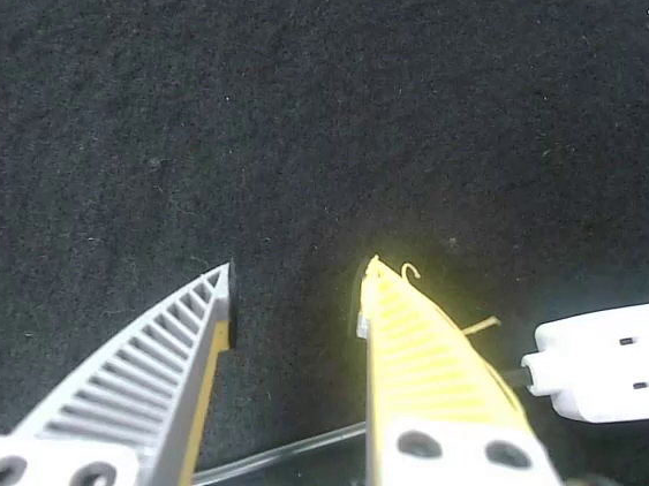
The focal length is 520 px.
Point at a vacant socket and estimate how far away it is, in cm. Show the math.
Position in the image: (609, 357)
Endpoints: (592, 313), (606, 422)
Apparent size = √((606 − 592)² + (422 − 313)²) = 110 px
True size ≈ 2.9 cm
Distance from the camera = focal length × true size ÷ apparent size = 520 × 2.9 ÷ 110 = 13.7 cm
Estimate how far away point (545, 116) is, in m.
0.186
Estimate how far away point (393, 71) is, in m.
0.192
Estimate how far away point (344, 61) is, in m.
0.194
